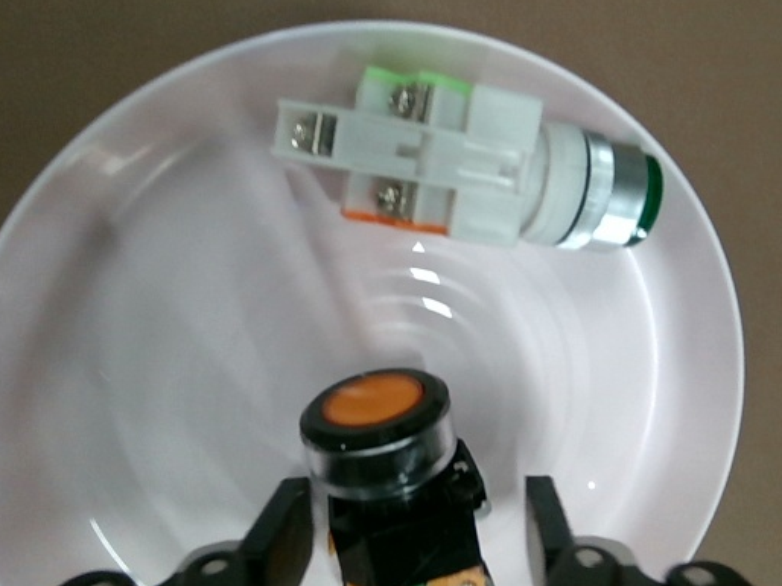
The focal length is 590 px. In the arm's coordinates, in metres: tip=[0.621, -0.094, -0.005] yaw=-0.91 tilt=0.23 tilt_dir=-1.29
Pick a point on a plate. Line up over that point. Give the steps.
Plate: pixel (175, 286)
Spot straight below the gripper: (416, 502)
Gap right in the image: about -0.055 m
Gap up in the image: about 0.066 m
Image right, in the arm's axes = (cos(yaw), sin(yaw)) = (cos(-0.91), sin(-0.91)) = (0.614, -0.790)
Image up, in the arm's axes = (-sin(yaw), cos(yaw)) = (0.790, 0.614)
Move = gap right * image right + gap up * image up = -0.055 * (0.614, -0.790) + 0.066 * (0.790, 0.614) = (0.018, 0.084) m
New position = tip + move = (0.621, -0.094) + (0.018, 0.084) = (0.639, -0.010) m
Length of the move = sqrt(0.018^2 + 0.084^2) = 0.086 m
Already lined up (within 0.02 m)? 0.086 >= 0.02, so no
